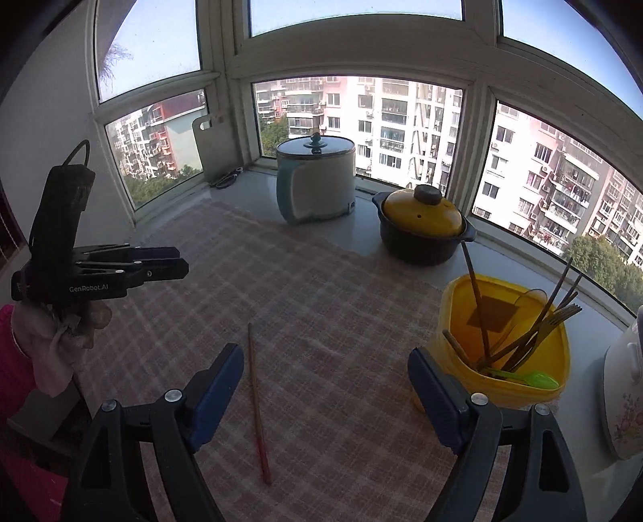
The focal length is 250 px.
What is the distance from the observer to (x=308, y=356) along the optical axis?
311mm

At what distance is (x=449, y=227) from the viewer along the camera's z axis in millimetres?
362

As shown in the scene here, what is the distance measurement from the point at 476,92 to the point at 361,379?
20.45 inches

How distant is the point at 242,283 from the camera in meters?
0.40

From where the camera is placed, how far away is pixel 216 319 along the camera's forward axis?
354 millimetres

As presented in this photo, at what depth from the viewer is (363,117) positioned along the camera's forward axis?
0.51m

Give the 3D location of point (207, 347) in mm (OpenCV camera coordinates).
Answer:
(-168, 98, 319)

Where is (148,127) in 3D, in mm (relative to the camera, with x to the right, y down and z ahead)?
(-524, -453, 492)

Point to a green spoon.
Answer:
(530,378)

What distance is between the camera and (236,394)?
0.27 meters

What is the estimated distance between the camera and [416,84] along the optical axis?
0.38 metres

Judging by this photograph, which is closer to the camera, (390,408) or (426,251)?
(390,408)

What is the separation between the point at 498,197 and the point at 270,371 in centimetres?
56.8

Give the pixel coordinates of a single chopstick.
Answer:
[256,402]

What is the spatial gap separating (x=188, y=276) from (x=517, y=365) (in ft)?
1.72

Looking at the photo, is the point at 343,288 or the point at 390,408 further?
the point at 343,288

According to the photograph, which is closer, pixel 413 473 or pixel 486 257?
pixel 413 473

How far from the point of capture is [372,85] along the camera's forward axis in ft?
1.43

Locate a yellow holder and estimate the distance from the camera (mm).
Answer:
(502, 386), 133 mm

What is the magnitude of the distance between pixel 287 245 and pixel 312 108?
421 mm
